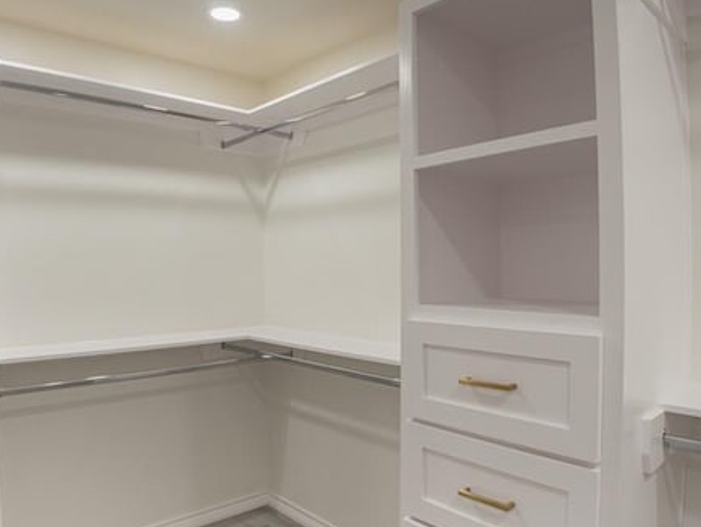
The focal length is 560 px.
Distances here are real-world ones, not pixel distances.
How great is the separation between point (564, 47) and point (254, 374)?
228 cm

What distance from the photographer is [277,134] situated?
9.81 feet

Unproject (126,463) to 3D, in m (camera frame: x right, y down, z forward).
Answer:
(-1.09, 0.98, 2.72)

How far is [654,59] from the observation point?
4.45ft

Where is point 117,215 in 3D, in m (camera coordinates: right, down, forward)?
(-1.12, -0.23, 2.69)

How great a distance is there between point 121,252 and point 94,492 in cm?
114

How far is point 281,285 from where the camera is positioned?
307 cm

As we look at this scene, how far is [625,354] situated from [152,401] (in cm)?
231

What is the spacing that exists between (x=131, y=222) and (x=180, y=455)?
1216mm

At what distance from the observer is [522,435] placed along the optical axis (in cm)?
130

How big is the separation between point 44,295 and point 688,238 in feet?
8.08

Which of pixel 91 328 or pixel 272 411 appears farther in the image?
pixel 272 411

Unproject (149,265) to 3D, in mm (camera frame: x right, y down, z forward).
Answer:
(-999, 13, 2787)

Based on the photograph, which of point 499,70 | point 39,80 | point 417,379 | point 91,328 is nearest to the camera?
point 417,379

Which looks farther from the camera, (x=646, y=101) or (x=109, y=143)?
(x=109, y=143)

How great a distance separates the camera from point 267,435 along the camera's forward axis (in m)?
3.23

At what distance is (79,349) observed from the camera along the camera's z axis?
2311mm

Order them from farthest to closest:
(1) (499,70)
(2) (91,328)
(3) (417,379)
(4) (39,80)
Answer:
1. (2) (91,328)
2. (4) (39,80)
3. (1) (499,70)
4. (3) (417,379)

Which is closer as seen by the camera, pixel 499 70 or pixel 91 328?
pixel 499 70

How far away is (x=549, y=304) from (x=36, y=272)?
213 cm

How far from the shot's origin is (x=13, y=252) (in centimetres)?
240

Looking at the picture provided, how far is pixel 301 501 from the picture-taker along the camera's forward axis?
2987 mm

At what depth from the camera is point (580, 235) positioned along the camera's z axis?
66.0 inches
